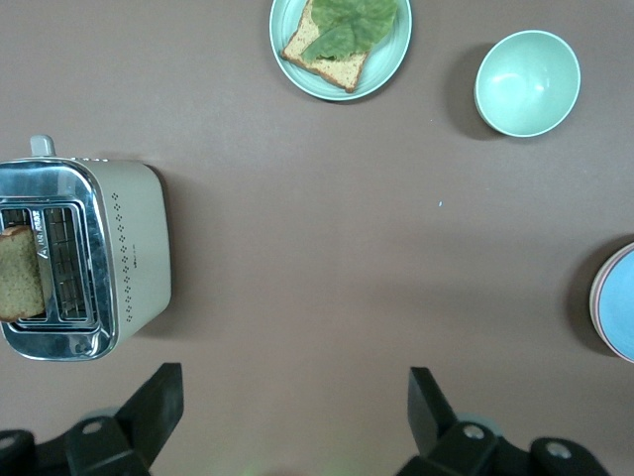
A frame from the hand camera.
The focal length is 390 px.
From the spot at (369, 451), how far is the spot at (312, 434)?
[A] 4.1 inches
[B] 1.9 inches

A

I'd like the distance from the camera to the spot at (312, 434).
[A] 37.8 inches
[B] 26.5 inches

B

What's the range from the camera to the spot at (511, 108)?
[A] 4.5 inches
[B] 21.5 inches
[C] 9.8 inches
[D] 2.0 inches

B

What distance is there between the spot at (359, 106) and the spot at (511, 108)?
[A] 17.6 inches
[B] 8.6 inches

B

I'm wondering how far the spot at (596, 431) is from the spot at (155, 180).
[A] 57.7 inches
[B] 180.7 inches
[C] 102.1 inches
[D] 32.6 inches

D

Camera distance of the spot at (359, 106)?
[A] 22.6 inches
[B] 15.6 inches

A

Please tell me whether the spot at (578, 453) or the spot at (596, 431) is farther from the camera.
[A] the spot at (596, 431)
[B] the spot at (578, 453)

A

distance camera the spot at (369, 451)
[A] 26.4 inches
[B] 42.1 inches

A

